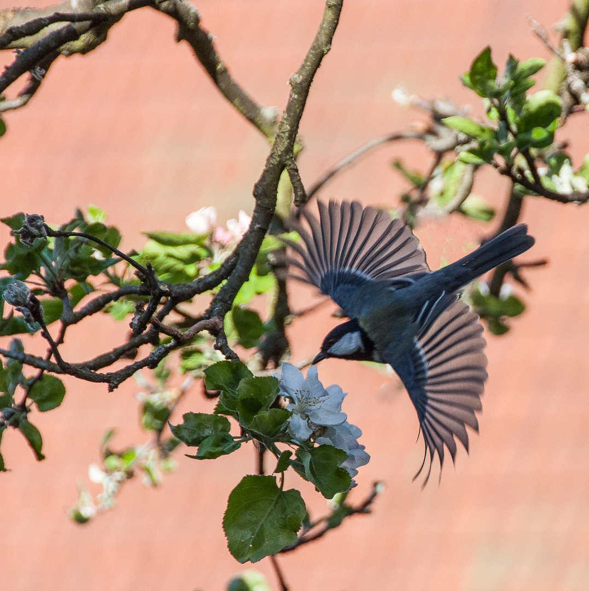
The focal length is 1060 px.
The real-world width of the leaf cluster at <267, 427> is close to 8.1 centimetres.
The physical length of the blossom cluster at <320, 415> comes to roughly 7.0 centimetres.
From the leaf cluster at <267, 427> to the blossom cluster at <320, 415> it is 3.3 centimetres.
